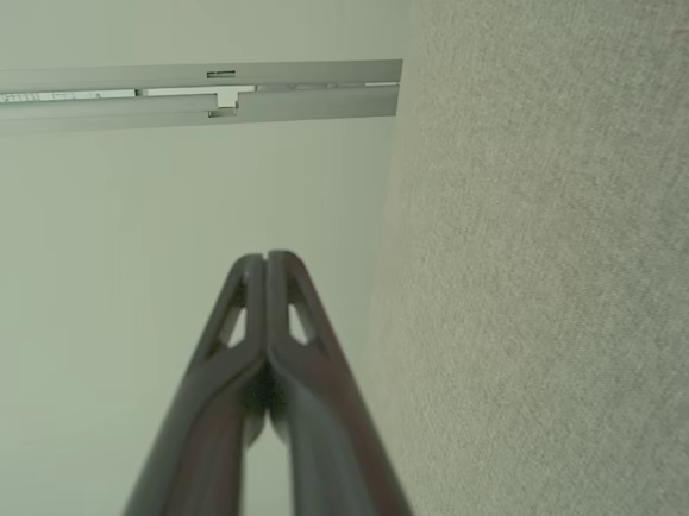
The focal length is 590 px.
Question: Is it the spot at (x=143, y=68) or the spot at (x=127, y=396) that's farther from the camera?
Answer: The spot at (x=127, y=396), I'd say.

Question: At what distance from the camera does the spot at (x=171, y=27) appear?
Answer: It's about 0.606 m away.

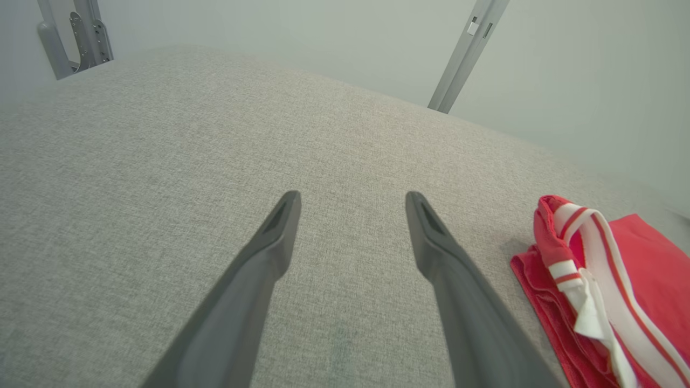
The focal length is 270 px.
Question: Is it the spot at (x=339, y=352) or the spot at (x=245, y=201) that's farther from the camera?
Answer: The spot at (x=245, y=201), I'd say.

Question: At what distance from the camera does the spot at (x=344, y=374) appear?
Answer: It's about 0.138 m away.

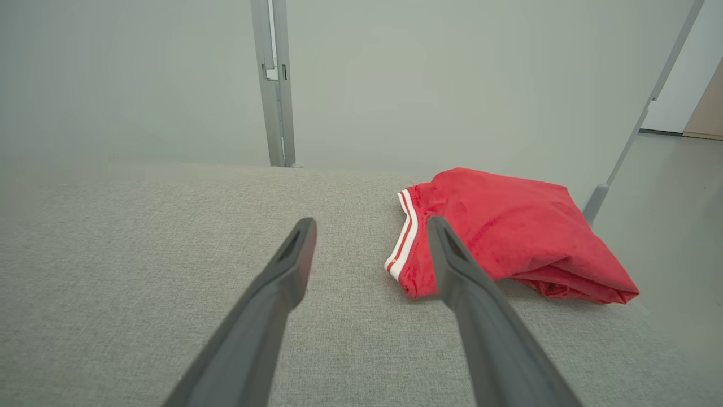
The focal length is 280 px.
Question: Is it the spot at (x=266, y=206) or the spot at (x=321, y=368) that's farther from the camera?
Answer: The spot at (x=266, y=206), I'd say.

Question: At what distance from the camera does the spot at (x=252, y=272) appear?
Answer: It's about 0.257 m away.

